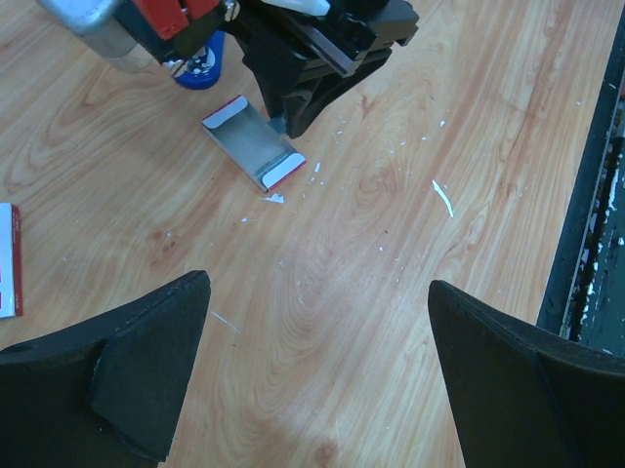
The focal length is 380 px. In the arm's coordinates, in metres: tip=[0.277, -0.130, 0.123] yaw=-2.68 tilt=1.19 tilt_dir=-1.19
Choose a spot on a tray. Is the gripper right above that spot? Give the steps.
Tray: pixel (252, 143)
Spot straight below the gripper: (285, 315)
Offset right in the picture ≈ -0.032 m
Offset up in the picture ≈ 0.123 m
Picture right, in the arm's axes = (cos(yaw), sin(yaw)) = (cos(-2.68), sin(-2.68)) = (-0.895, -0.445)
Picture up, in the arm's axes = (-sin(yaw), cos(yaw)) = (0.445, -0.895)
Move = offset right × picture right + offset up × picture up = -0.032 × (-0.895, -0.445) + 0.123 × (0.445, -0.895) = (0.083, -0.096) m
Goal = tip + move = (0.277, -0.130) + (0.083, -0.096) = (0.360, -0.226) m
Distance to move = √(0.083² + (-0.096)²) = 0.127 m
Lined up (within 0.02 m)? 0.127 ≥ 0.02, so no
